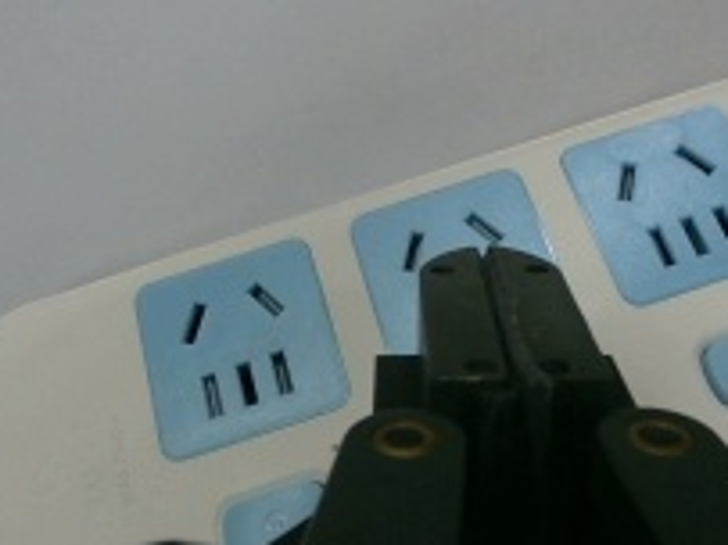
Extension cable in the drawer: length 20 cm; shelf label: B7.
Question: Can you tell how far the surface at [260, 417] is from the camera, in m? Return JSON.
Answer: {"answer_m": 0.14}

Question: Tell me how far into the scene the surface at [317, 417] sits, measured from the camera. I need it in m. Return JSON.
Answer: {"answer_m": 0.13}

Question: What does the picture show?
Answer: A dark gripper is positioned in front of an off-white power strip with light blue socket panels.

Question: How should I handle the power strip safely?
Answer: Hold it by its outer casing with dry hands and keep metal objects out of the slots.

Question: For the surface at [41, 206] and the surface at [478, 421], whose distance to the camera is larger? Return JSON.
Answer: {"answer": "surface at [41, 206]"}

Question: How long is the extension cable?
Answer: 20 cm

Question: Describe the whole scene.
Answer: An off-white power strip with light blue socket panels lies at an angle against a plain grey surface. A dark gripper with its jaws together reaches in from the bottom and covers part of the middle socket. No plugs are visible in the sockets.

